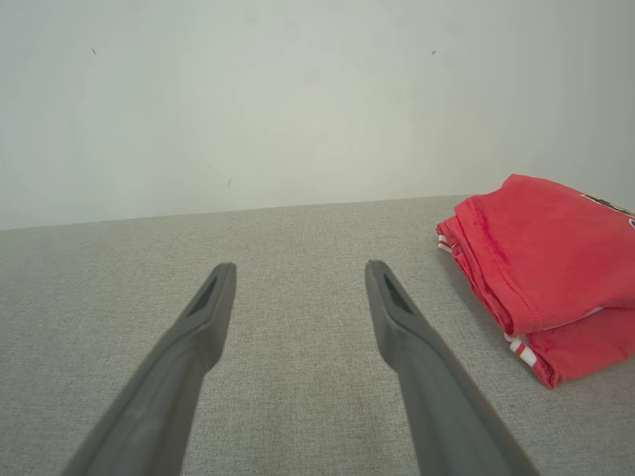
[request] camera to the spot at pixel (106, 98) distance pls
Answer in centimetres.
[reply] 56.3 cm
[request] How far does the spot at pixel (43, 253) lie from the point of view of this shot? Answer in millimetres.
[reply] 375 mm
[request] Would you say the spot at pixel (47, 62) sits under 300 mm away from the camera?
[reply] no
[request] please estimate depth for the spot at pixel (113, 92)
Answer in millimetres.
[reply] 561 mm
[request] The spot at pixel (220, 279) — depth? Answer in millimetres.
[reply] 95 mm
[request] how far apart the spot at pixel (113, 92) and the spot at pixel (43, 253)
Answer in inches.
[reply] 12.9 in
